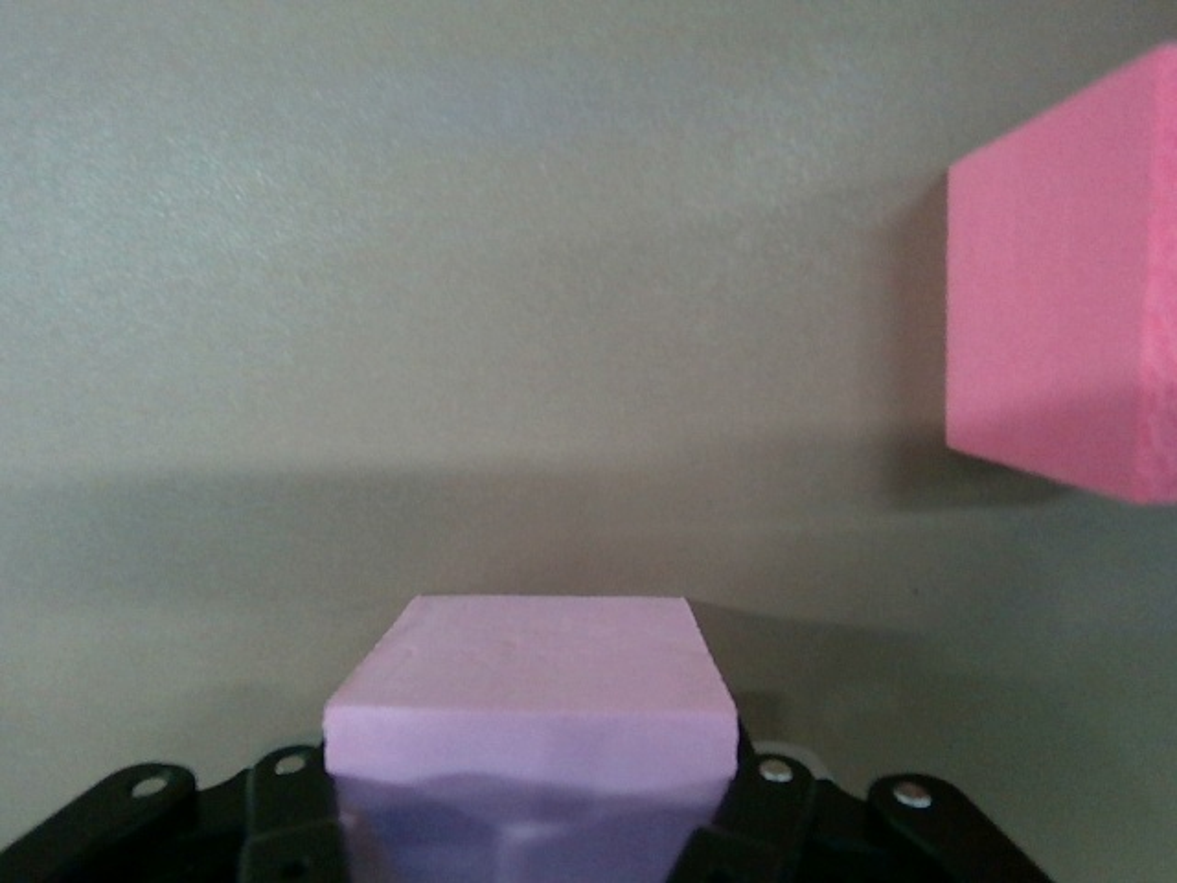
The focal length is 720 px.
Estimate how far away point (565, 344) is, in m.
0.152
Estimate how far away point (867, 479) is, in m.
0.154
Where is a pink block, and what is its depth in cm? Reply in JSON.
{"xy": [1060, 206], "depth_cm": 10.6}
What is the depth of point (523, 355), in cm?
15.2
